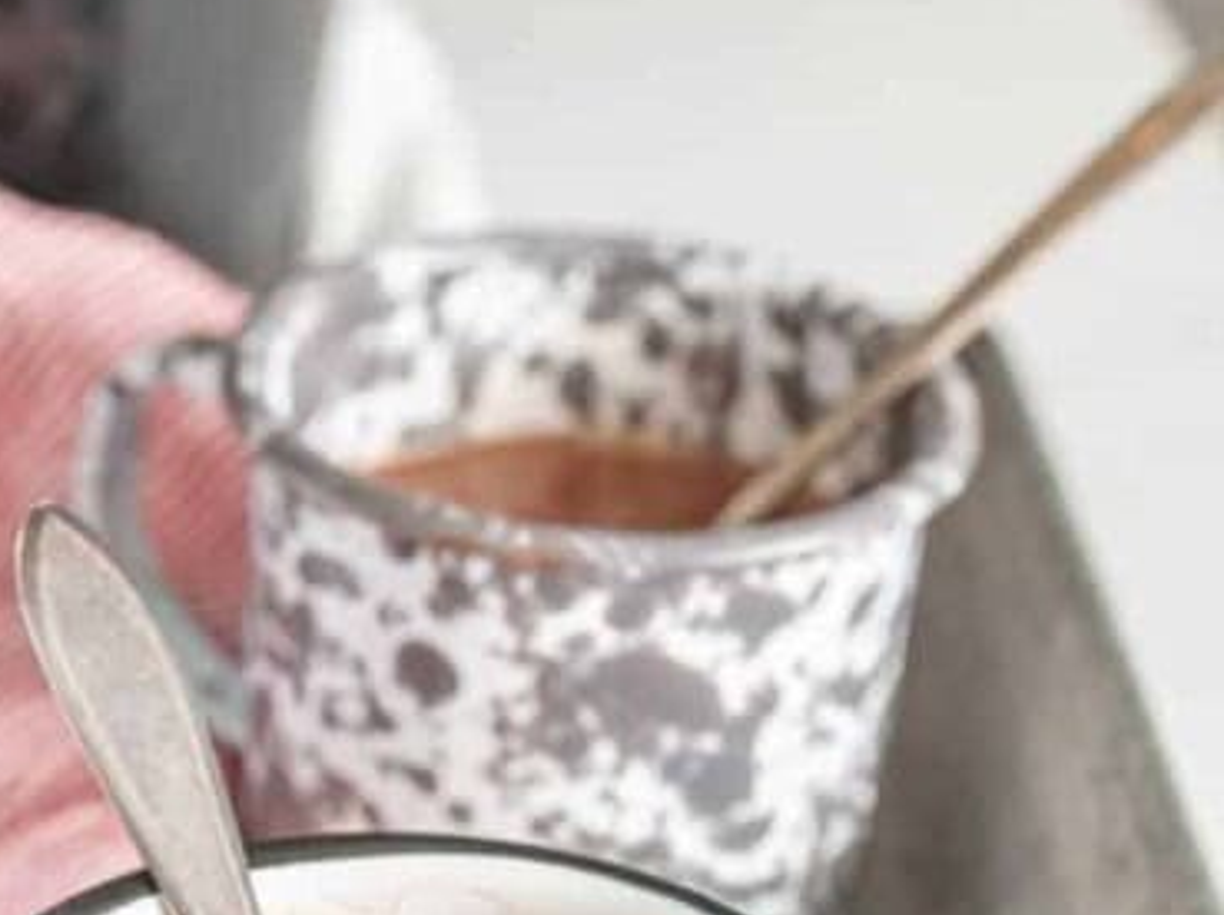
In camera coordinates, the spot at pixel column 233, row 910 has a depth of 17.7 in.
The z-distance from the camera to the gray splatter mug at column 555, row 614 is 20.3 in.
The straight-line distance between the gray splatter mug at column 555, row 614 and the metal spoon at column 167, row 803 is 3.1 in.
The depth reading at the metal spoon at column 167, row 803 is 17.7 in.
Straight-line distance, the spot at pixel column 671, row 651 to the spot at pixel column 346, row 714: 1.5 in.
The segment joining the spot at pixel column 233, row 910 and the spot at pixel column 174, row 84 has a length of 7.7 in.
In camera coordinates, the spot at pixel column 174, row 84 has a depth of 24.1 in.
